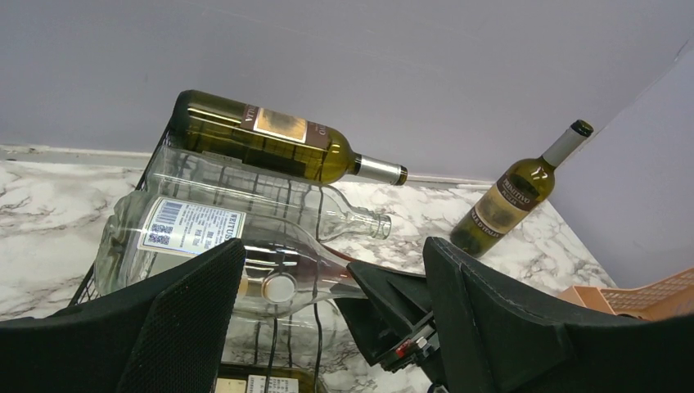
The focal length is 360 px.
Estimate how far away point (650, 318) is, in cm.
69.2
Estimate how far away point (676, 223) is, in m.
0.739
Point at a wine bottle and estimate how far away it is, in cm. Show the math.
Pixel: (524, 186)
Edge pixels: (507, 170), (540, 202)
Apparent span = √((540 − 507)² + (202 − 170)²) = 46 px
True span ≈ 7.0 cm
Distance = focal length × true span / apparent span = 360 × 7.0 / 46 = 54.8 cm
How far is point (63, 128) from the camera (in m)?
0.475
